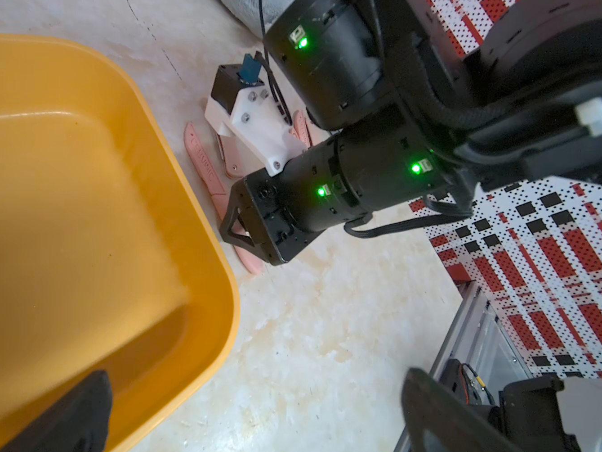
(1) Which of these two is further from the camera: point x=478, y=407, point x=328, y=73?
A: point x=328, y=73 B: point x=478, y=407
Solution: B
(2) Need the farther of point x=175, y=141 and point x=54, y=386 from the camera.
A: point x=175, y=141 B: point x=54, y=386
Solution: A
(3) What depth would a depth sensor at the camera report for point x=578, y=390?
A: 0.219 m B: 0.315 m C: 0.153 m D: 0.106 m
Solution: B
